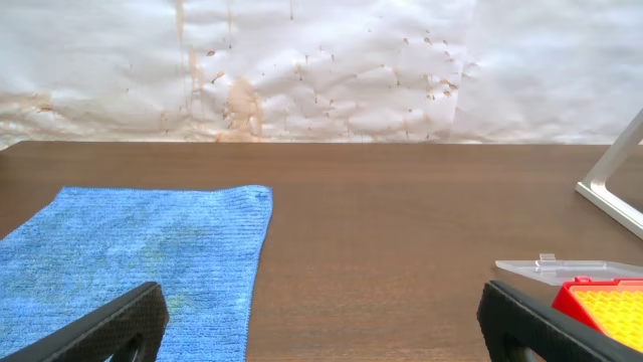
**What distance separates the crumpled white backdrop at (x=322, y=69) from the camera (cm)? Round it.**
Roughly 56 centimeters

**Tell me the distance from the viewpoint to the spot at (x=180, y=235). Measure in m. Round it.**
Roughly 0.38 meters

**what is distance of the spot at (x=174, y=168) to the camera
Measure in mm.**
Roughly 519 millimeters

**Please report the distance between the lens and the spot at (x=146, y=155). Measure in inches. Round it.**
Roughly 22 inches

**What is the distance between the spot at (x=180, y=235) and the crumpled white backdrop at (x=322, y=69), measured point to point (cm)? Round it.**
Roughly 35 centimeters

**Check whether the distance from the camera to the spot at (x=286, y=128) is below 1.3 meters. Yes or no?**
Yes

